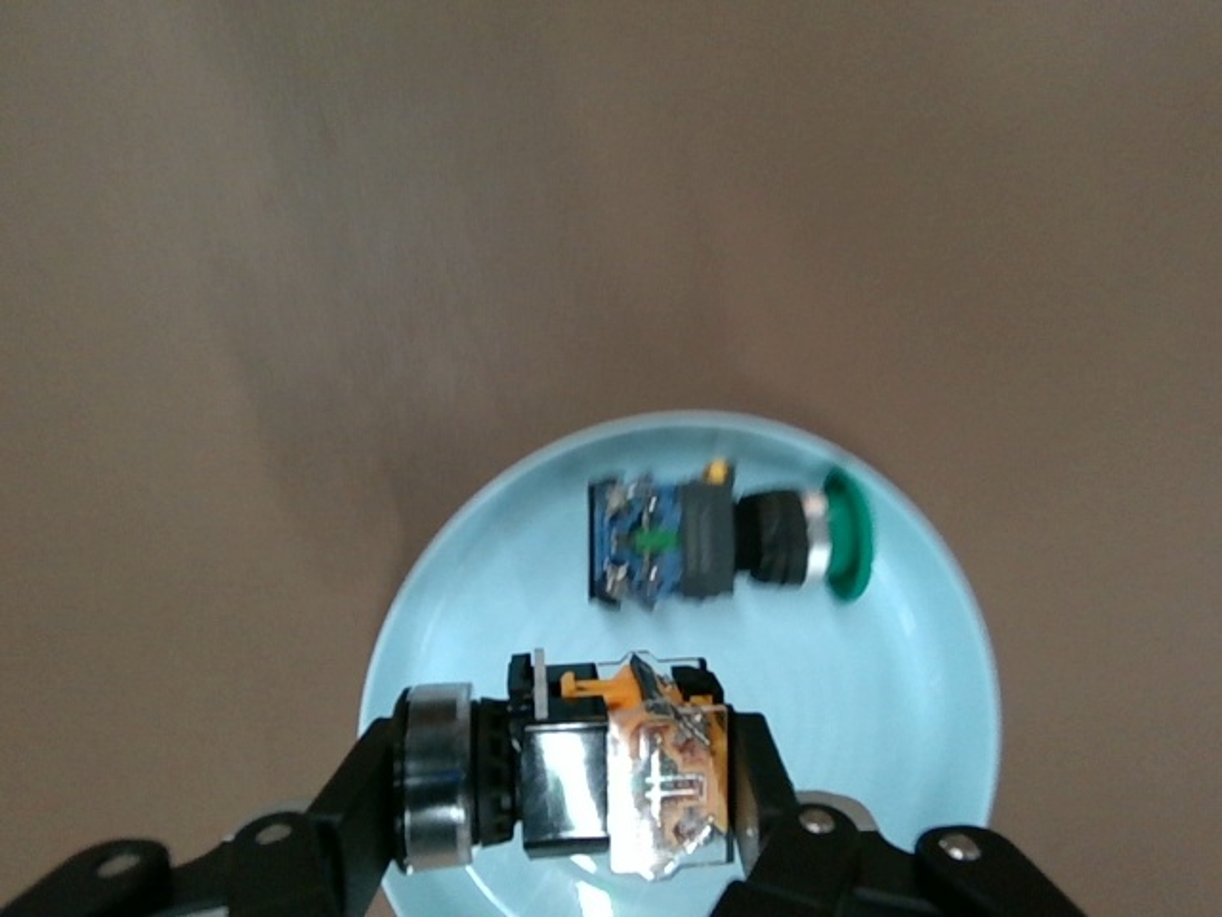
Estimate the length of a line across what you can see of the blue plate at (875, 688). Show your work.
Physical size ~ 16.8 cm
Edge pixels: (430, 545), (994, 667)
Apparent size = sqrt((994 - 430)**2 + (667 - 545)**2) = 577 px
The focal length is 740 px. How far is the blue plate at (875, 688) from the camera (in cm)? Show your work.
Depth = focal length * physical size / apparent size = 740 * 16.8 / 577 = 21.5 cm
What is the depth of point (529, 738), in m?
0.133
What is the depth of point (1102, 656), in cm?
24.4
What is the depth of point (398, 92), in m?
0.223
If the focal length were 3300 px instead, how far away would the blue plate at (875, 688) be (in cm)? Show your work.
Depth = focal length * physical size / apparent size = 3300 * 16.8 / 577 = 96.1 cm
